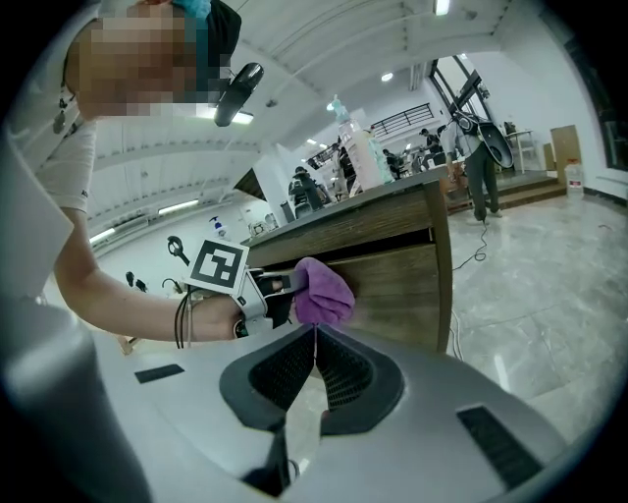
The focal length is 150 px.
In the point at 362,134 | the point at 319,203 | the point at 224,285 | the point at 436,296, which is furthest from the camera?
the point at 319,203

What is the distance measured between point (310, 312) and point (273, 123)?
3.653m

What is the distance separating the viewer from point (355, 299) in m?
0.257

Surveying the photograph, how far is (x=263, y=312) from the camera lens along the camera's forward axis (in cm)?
17.1

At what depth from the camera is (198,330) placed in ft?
0.481

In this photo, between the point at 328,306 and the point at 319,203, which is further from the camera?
the point at 319,203

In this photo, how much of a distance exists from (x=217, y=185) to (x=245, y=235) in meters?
2.140

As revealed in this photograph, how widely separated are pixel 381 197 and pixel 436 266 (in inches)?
4.71

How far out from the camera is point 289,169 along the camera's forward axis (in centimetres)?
327.0

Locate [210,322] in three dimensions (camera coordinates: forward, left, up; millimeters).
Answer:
(155, 134, -92)

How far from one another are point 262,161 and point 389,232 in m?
4.125

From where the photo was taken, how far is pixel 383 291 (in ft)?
0.732

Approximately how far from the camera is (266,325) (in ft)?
0.586

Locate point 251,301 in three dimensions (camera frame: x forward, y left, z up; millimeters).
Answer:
(161, 75, -59)

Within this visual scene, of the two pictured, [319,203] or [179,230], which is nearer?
[319,203]

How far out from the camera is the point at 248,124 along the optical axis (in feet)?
7.119

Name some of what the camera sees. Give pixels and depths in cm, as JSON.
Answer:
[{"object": "cloth", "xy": [322, 291], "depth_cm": 22.5}, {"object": "wooden cabinet door", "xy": [401, 281], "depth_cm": 20.1}]

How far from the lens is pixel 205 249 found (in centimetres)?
15.1
